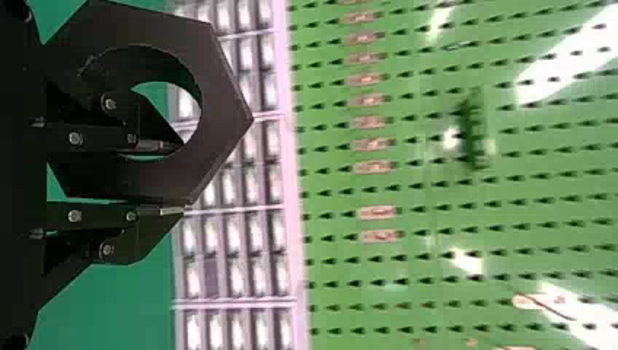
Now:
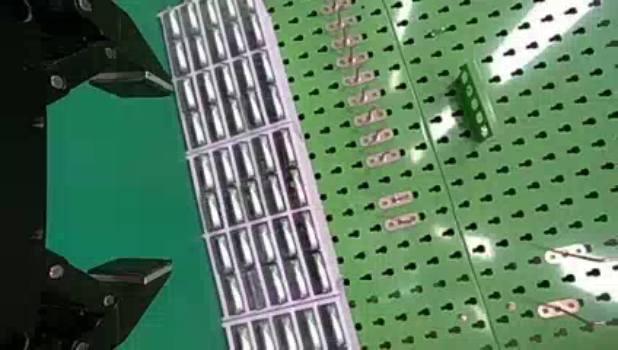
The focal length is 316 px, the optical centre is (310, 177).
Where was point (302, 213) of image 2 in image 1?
[274, 211]
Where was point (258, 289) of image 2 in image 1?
[215, 279]
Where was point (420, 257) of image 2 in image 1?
[390, 275]
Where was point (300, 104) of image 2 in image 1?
[299, 95]
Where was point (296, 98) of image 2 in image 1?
[295, 88]
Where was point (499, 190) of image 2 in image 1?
[484, 223]
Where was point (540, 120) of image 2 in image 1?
[542, 160]
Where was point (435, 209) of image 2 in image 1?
[414, 230]
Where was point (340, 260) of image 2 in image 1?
[308, 262]
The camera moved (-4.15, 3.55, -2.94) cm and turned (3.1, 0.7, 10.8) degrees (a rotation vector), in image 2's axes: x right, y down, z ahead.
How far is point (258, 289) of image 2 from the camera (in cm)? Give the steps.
Same point in image 1: (215, 279)
Lens distortion: small
Corrected for the turn = (215, 279) rotated by (-3.1, -0.7, -10.8) degrees = (232, 315)
Shift in x = 232 - 258 = -26 px
Pixels from centre = 232 - 310 = -78 px
Depth = (focal length * move right - pixels from centre * move ahead) / shift = (316 * (-4.15) - (-78) * (-2.94)) / (-26) = (-1311.4 - 229.32) / (-26) = -1540.72 / (-26) = 59.3 cm
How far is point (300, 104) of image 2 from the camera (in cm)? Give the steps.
Same point in image 1: (299, 95)
Lens distortion: small
Corrected for the turn = (299, 95) rotated by (-3.1, -0.7, -10.8) degrees = (282, 117)
Shift in x = 282 - 300 = -18 px
Pixels from centre = 282 - 310 = -28 px
Depth = (focal length * move right - pixels from centre * move ahead) / shift = (316 * (-4.15) - (-28) * (-2.94)) / (-18) = (-1311.4 - 82.32) / (-18) = -1393.72 / (-18) = 77.4 cm
